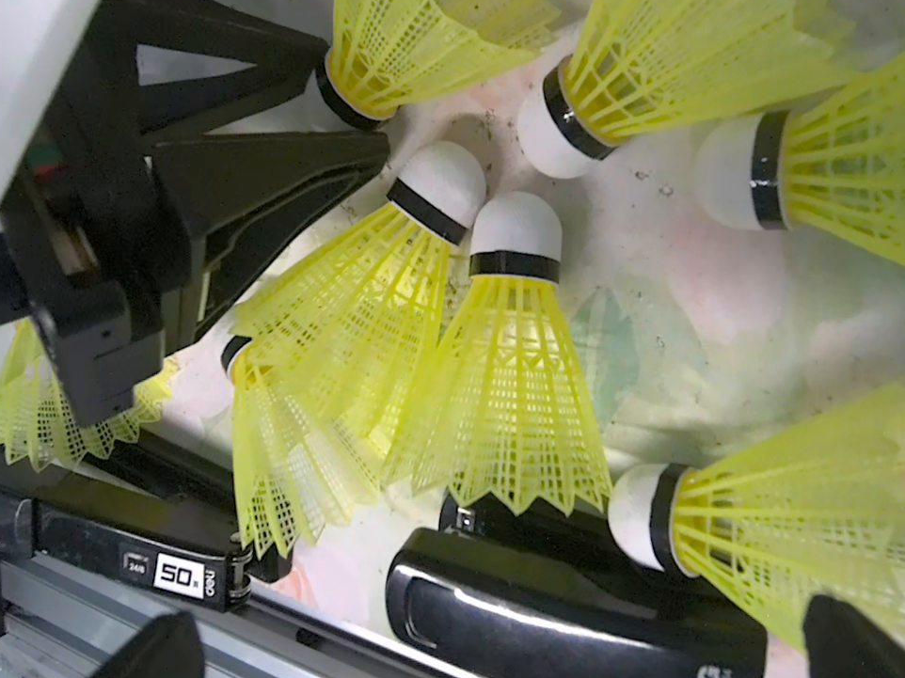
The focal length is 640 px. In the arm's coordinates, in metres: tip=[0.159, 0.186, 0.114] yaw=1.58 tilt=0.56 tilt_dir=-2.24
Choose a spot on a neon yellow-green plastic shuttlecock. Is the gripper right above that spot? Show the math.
Neon yellow-green plastic shuttlecock: at (33, 425)
Where the gripper would land: (642, 409)
Offset right in the picture ≈ -0.225 m
Offset up in the picture ≈ -0.026 m
Picture right, in the arm's axes = (cos(yaw), sin(yaw)) = (cos(1.58), sin(1.58)) = (-0.009, 1.000)
Picture up, in the arm's axes = (-sin(yaw), cos(yaw)) = (-1.000, -0.009)
Move = offset right · picture right + offset up · picture up = -0.225 · (-0.009, 1.000) + (-0.026) · (-1.000, -0.009) = (0.028, -0.225) m
Target = tip + move = (0.159, 0.186) + (0.028, -0.225) = (0.187, -0.039) m
Distance to move = √(0.028² + (-0.225)²) = 0.227 m
Lined up (within 0.02 m)? 0.227 ≥ 0.02, so no
